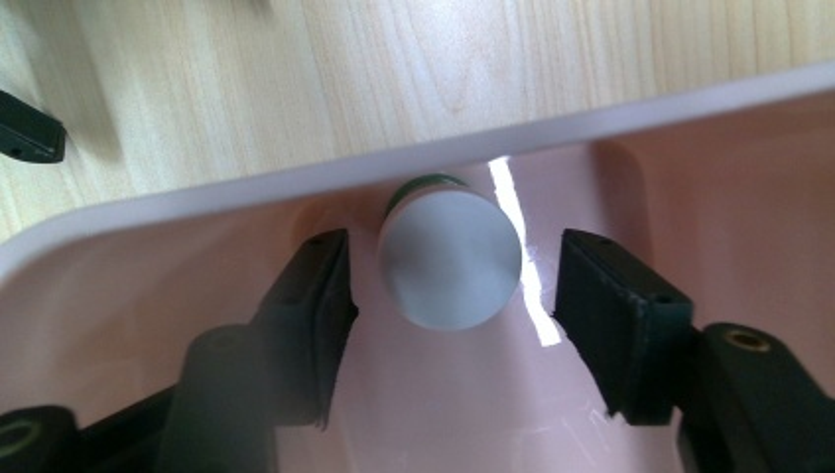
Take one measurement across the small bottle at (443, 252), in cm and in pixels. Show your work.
Actual size: about 3.9 cm
Edges: (379, 252), (520, 252)
Size in the image = 520 - 379 = 141 px
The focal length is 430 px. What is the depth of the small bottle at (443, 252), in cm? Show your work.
Depth = focal length * actual size / size in the image = 430 * 3.9 / 141 = 11.9 cm
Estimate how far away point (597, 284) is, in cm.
8.2
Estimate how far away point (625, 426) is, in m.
0.186
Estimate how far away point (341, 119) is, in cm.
16.6
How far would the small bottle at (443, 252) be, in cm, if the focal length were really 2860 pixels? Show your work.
Depth = focal length * actual size / size in the image = 2860 * 3.9 / 141 = 79.1 cm
